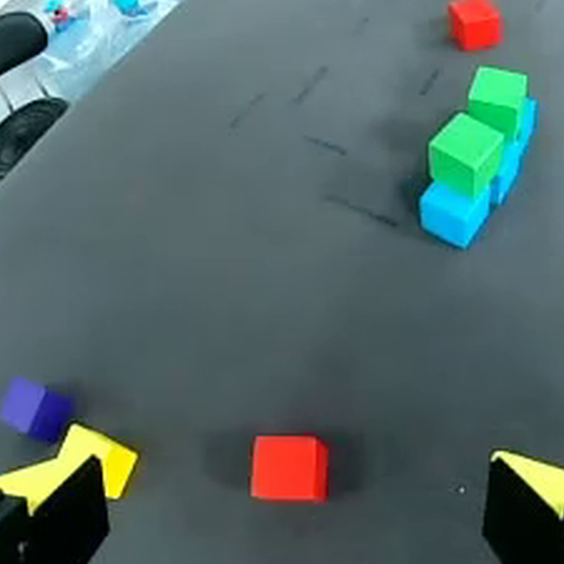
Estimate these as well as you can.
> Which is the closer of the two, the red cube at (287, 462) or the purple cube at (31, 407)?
red cube
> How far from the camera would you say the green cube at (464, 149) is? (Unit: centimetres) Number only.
25.8
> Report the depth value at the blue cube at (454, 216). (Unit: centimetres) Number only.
27.7
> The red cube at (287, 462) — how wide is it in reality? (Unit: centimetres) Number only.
3.4
